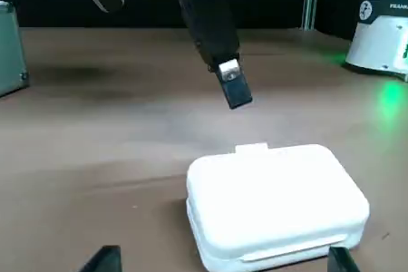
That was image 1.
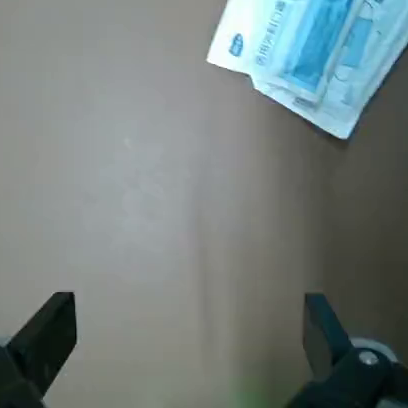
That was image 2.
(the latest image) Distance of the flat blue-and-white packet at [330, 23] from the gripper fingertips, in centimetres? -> My estimate: 39.4 cm.
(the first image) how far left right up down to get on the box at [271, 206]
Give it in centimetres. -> 2.3 cm right and 0.3 cm up in the end effector's frame.
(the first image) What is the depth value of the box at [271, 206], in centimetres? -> Roughly 21.0 cm from the viewpoint.
